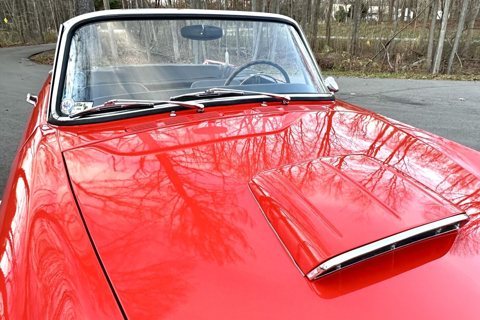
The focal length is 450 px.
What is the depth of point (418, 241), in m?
1.233
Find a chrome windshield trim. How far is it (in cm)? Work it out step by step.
Pixel: (153, 15)
Edges: (55, 53), (296, 21)
Apparent size = √((296 - 55)² + (53 - 21)²) = 243 px
Physical size ≈ 109.6 cm
Distance from the camera = focal length · physical size / apparent size = 450 · 109.6 / 243 = 203.0 cm
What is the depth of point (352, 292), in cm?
110.4
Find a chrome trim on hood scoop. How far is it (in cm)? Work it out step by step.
Pixel: (387, 245)
Edges: (306, 275), (469, 216)
Apparent size = √((469 - 306)² + (275 - 216)²) = 173 px
Physical size ≈ 45.6 cm
Distance from the camera = focal length · physical size / apparent size = 450 · 45.6 / 173 = 118.6 cm
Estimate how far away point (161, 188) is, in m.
1.352
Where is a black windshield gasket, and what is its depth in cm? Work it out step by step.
Pixel: (144, 16)
Edges: (53, 70), (289, 21)
Apparent size = √((289 - 53)² + (70 - 21)²) = 241 px
Physical size ≈ 108.0 cm
Distance from the camera = focal length · physical size / apparent size = 450 · 108.0 / 241 = 201.7 cm
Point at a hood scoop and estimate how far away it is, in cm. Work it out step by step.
Pixel: (349, 211)
Edges: (260, 206), (467, 217)
Apparent size = √((467 - 260)² + (217 - 206)²) = 207 px
Physical size ≈ 59.8 cm
Distance from the camera = focal length · physical size / apparent size = 450 · 59.8 / 207 = 130.0 cm
